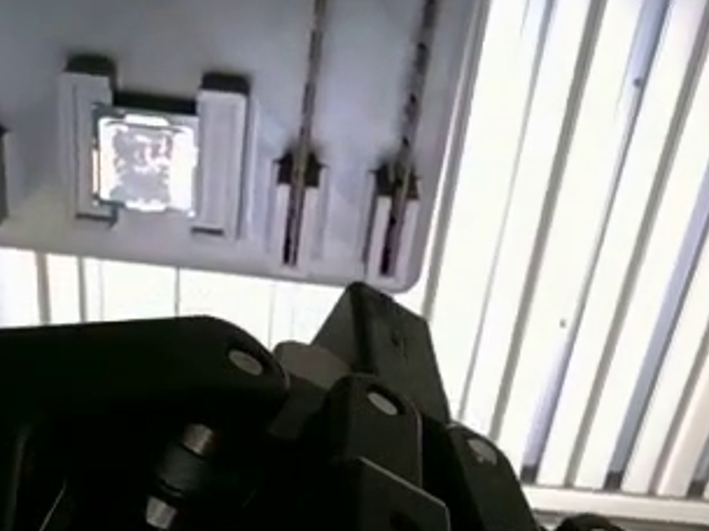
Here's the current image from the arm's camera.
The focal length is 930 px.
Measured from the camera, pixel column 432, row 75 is 33 cm away.
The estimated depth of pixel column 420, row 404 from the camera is 13 cm.
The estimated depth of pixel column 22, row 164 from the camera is 34 cm.
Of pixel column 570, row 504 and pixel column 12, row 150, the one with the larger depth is pixel column 570, row 504.
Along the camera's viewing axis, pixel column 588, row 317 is 38 cm out.
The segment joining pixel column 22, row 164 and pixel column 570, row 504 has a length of 28 cm.
